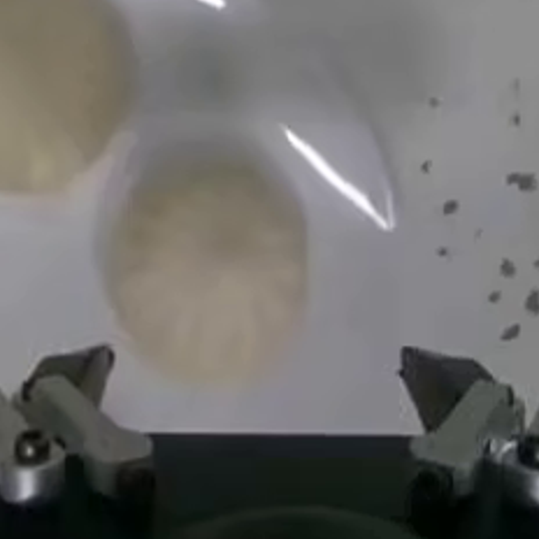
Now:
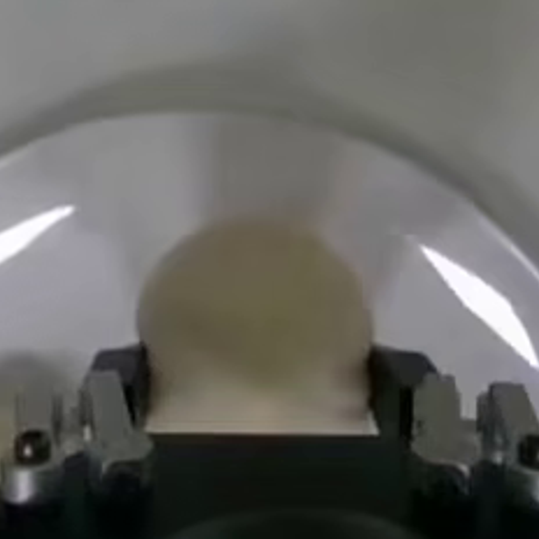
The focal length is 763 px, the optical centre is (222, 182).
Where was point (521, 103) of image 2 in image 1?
out of view
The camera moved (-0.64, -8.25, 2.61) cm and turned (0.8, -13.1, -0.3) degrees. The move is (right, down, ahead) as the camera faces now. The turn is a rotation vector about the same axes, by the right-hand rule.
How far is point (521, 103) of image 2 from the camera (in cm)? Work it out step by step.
Same point in image 1: out of view, so can't triangulate
Depth by eye ~ 31.4 cm
